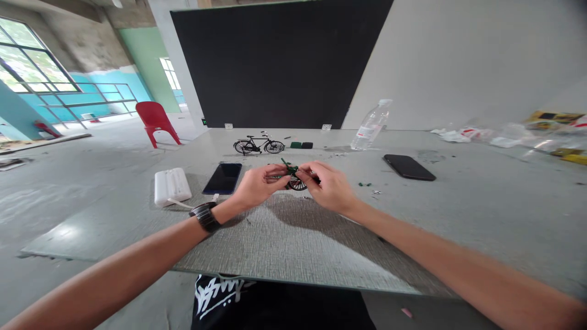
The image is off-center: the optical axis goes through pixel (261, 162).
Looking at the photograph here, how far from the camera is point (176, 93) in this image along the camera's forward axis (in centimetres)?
542.1

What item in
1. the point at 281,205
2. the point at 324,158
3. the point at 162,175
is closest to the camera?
the point at 281,205

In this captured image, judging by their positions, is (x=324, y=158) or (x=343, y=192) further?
(x=324, y=158)

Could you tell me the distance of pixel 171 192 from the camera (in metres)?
0.32

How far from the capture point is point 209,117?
827 millimetres

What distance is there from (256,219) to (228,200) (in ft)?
0.29

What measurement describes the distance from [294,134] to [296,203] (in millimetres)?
537

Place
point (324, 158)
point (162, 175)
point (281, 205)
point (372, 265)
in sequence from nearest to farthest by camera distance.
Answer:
point (372, 265), point (281, 205), point (162, 175), point (324, 158)

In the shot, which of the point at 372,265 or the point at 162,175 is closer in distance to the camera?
the point at 372,265

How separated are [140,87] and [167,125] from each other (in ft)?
12.11

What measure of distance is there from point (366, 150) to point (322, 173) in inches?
17.75

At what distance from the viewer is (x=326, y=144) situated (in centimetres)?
61.6

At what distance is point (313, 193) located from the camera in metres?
0.24

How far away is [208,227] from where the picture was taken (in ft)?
0.72

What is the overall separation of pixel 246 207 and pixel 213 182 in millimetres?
179

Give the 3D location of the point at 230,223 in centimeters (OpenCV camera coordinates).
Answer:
(-6.0, 15.6, 27.3)

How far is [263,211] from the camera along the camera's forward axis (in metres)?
0.30

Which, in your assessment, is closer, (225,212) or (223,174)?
(225,212)

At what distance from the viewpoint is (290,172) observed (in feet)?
0.91

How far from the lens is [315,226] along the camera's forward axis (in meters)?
0.26

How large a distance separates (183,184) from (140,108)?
2.61m

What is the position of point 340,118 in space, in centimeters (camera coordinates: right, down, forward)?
(43.0, -31.6, 77.7)

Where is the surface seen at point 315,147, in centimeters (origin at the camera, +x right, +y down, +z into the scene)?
(22.1, -7.9, 58.0)
